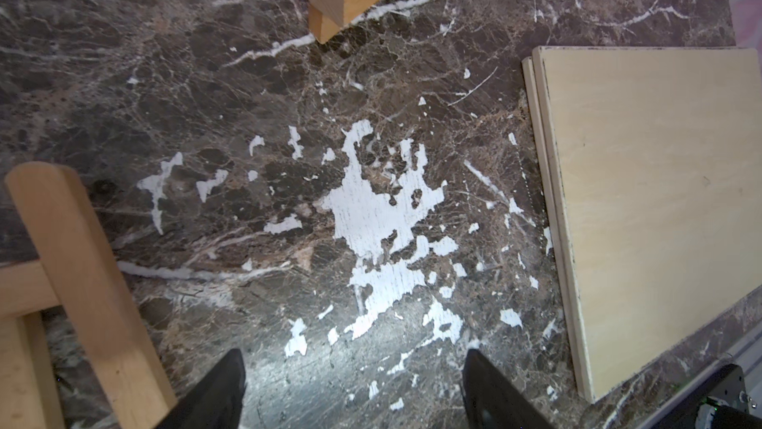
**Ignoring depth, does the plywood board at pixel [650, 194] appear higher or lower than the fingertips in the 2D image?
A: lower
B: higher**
B

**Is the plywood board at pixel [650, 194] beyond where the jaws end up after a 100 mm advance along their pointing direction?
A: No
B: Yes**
B

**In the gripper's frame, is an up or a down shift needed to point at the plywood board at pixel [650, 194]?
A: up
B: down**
B

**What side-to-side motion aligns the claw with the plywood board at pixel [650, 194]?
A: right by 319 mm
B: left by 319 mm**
A

